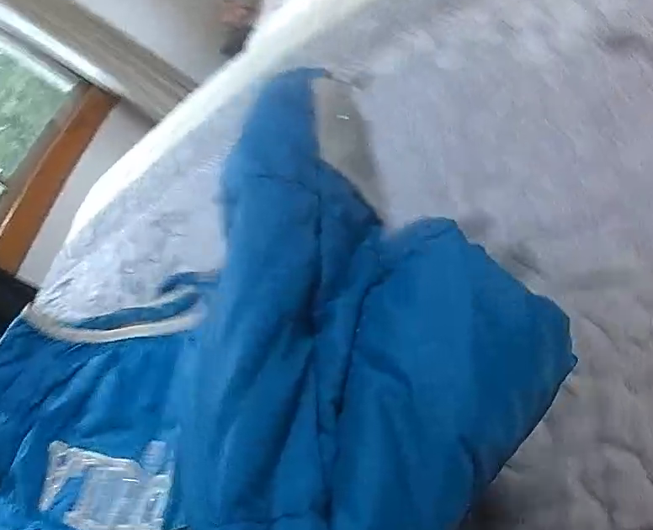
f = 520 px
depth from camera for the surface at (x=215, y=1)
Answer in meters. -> 2.785 m
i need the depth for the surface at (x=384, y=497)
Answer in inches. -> 3.1 in
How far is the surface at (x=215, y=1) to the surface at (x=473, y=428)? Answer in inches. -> 126.9 in
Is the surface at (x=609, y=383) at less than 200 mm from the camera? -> yes
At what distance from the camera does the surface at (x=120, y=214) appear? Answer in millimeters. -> 775 mm
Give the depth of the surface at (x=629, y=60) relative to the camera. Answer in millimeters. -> 224 mm
